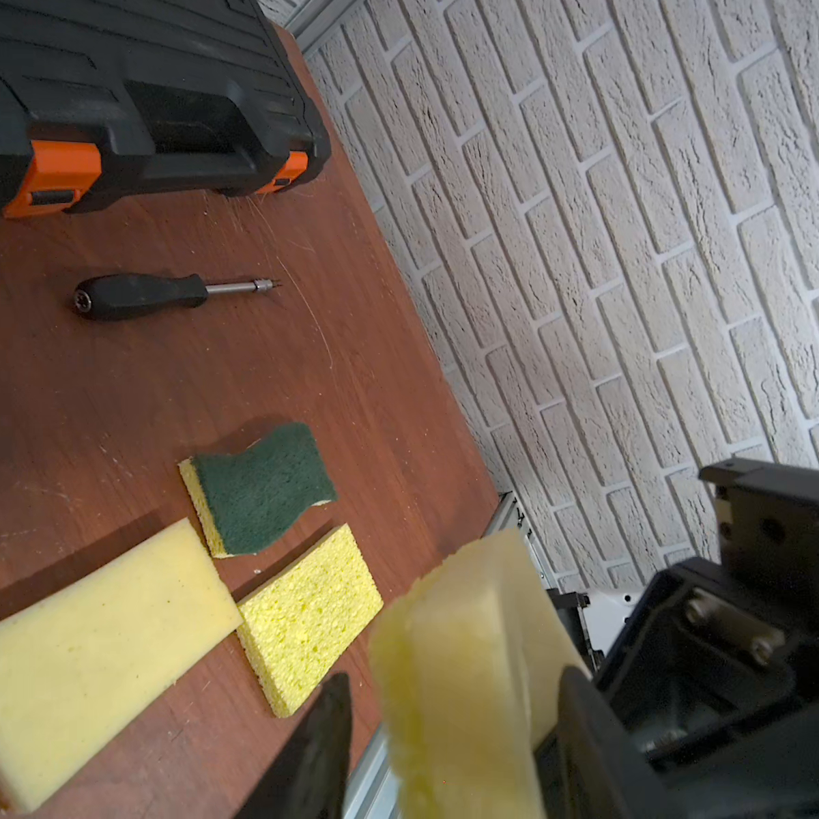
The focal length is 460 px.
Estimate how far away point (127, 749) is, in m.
0.232
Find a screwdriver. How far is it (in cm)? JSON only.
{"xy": [112, 297], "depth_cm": 28.1}
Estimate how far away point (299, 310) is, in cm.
46.1
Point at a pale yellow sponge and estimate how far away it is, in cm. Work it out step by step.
Pixel: (308, 612)
Endpoints: (253, 668), (371, 576)
Size in the image = √((371 - 253)² + (668 - 576)²) = 150 px
Real size ≈ 11.6 cm
Distance = focal length · real size / size in the image = 460 · 11.6 / 150 = 35.6 cm
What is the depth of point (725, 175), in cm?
55.6
